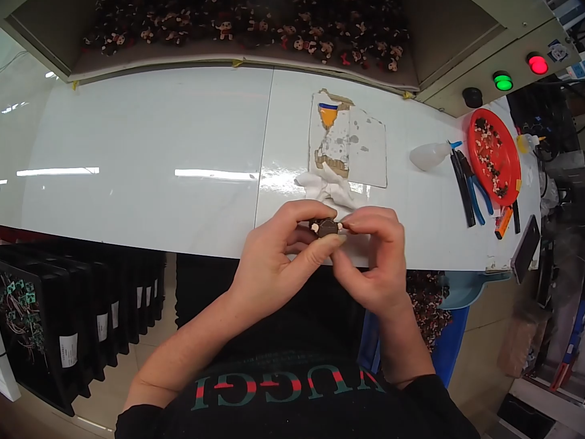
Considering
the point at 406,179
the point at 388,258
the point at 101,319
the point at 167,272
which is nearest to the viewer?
the point at 388,258

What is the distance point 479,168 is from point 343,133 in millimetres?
247

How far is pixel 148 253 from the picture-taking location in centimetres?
72.7

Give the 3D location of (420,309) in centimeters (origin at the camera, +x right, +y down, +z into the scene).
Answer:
(41.7, 28.1, 68.1)

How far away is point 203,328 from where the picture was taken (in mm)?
231

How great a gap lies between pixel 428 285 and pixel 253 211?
2.235 feet

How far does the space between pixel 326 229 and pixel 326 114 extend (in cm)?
15.7

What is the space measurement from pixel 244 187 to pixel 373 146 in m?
0.172

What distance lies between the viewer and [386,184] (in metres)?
0.304

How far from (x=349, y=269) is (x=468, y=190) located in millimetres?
263

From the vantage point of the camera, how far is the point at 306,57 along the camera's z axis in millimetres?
276

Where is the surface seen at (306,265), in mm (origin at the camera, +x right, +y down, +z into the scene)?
(13, 40, 216)

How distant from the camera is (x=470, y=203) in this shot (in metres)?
0.322

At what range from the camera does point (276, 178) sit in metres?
0.283

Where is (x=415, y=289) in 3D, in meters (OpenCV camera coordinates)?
(0.389, 0.211, 0.683)

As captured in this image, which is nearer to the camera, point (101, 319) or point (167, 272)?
point (101, 319)

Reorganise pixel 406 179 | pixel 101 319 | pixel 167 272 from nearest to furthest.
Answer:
pixel 406 179, pixel 101 319, pixel 167 272

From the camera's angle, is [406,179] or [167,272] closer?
[406,179]

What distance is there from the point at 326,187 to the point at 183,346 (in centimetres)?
24.4

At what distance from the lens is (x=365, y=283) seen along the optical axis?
0.231 meters

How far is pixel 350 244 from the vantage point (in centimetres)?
29.6

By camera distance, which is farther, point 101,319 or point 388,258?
point 101,319

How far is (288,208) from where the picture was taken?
0.205 meters
